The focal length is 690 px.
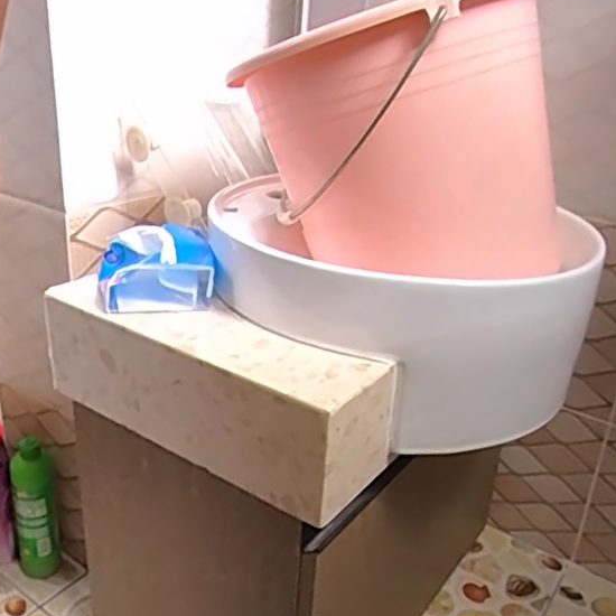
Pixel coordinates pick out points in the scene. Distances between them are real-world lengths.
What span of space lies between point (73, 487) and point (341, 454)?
0.60 metres

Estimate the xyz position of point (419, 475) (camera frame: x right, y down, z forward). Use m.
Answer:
(0.126, 0.190, 0.781)

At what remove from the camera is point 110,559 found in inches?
33.67

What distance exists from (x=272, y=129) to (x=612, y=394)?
26.07 inches

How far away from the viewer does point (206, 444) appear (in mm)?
645

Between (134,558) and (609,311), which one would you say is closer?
(134,558)

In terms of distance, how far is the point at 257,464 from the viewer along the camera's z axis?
61.4 centimetres

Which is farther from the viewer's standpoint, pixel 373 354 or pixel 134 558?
pixel 134 558

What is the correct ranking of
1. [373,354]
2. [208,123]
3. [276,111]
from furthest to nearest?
1. [208,123]
2. [276,111]
3. [373,354]

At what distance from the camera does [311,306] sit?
679mm

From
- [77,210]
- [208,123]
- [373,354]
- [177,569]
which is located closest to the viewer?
[373,354]

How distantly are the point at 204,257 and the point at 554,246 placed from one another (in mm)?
367

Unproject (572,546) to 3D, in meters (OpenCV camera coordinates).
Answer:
(0.437, 0.393, 1.137)

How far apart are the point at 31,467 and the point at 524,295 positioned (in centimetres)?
72.3

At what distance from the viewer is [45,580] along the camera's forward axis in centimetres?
104.4

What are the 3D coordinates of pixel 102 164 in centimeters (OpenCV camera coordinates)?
(-26.4, -18.5, 88.8)

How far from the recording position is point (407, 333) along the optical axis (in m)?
0.62

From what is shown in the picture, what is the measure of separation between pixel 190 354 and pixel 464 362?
0.825 feet

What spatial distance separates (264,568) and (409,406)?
8.58 inches

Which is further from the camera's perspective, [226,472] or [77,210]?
[77,210]

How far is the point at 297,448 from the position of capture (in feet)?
1.89

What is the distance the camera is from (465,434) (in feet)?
2.16

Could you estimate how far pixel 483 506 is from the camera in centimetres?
119.0
